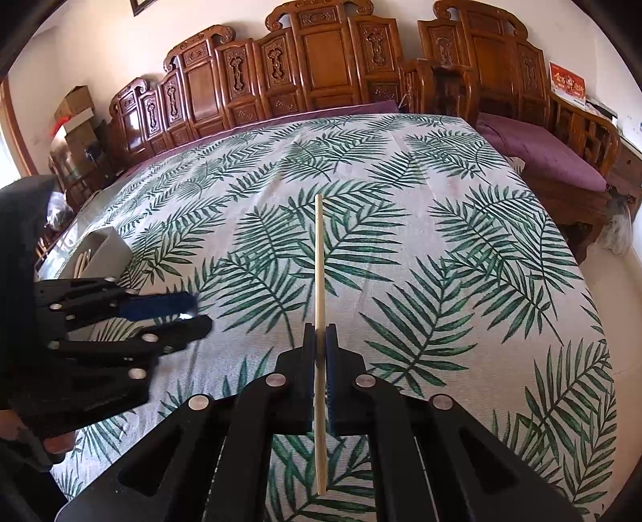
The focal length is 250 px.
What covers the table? A pale cloth with green leaf prints
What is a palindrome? A palindrome is a word or phrase that reads the same forwards and backwards.
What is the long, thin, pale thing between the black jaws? It is a slim wooden stick, possibly a chopstick.
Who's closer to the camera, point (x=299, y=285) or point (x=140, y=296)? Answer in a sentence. Point (x=140, y=296) is nearer.
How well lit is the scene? Brightly lit, with clear detail
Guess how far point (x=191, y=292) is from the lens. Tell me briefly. About 0.212 m from the camera.
